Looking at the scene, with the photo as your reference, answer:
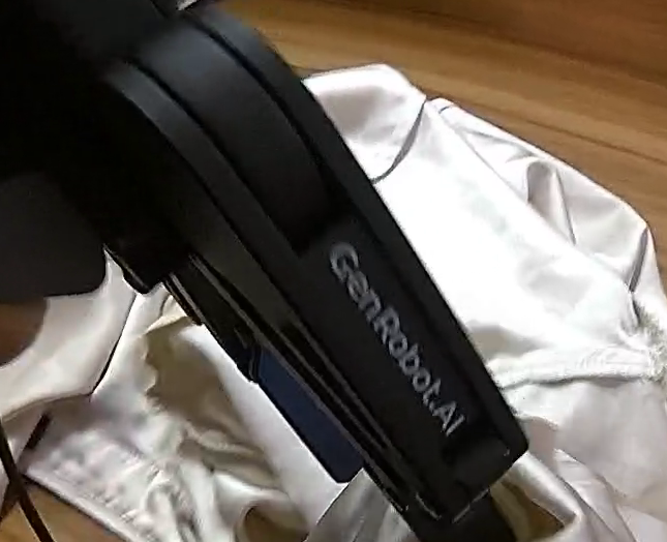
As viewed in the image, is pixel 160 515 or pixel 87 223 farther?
pixel 160 515

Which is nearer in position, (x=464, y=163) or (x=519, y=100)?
(x=464, y=163)

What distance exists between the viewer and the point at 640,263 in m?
0.353

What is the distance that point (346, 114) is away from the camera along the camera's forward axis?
40.4 cm

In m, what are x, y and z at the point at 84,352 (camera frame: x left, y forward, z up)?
(0.115, 0.342, -0.036)

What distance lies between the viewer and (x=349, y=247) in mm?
105

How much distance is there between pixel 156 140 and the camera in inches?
3.84

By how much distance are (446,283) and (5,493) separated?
22.0cm

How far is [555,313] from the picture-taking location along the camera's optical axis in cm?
29.7

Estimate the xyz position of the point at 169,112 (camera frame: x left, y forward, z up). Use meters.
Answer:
(0.021, 0.095, 0.021)

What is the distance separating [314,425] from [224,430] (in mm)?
154

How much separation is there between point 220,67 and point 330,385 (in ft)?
0.165

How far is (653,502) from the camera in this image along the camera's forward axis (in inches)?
9.92

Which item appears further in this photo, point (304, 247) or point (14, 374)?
point (14, 374)

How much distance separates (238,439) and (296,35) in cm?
37.7

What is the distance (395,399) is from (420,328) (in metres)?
0.011

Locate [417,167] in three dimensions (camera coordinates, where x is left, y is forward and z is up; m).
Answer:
(-0.041, 0.377, 0.052)

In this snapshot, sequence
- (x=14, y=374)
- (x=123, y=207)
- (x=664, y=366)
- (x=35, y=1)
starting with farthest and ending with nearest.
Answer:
(x=14, y=374), (x=664, y=366), (x=123, y=207), (x=35, y=1)

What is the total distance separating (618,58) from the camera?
50.7 centimetres

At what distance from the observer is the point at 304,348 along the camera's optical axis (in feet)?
0.379

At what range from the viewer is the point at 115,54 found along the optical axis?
100 mm

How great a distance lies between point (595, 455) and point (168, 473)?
172 millimetres

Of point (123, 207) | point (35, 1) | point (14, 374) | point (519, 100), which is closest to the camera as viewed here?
point (35, 1)
